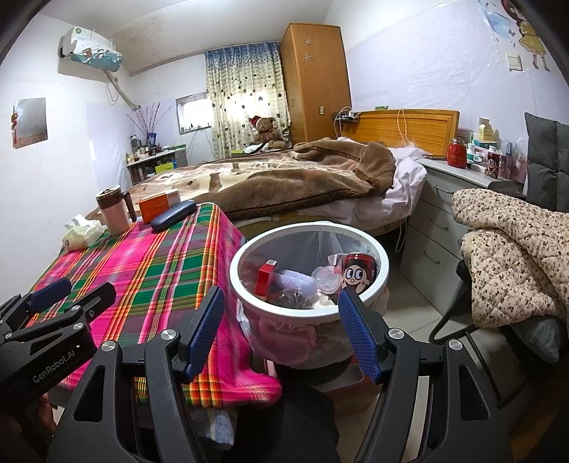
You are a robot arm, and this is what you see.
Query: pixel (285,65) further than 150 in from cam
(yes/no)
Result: no
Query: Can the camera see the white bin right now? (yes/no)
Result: yes
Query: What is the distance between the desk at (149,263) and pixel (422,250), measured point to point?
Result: around 37.9 in
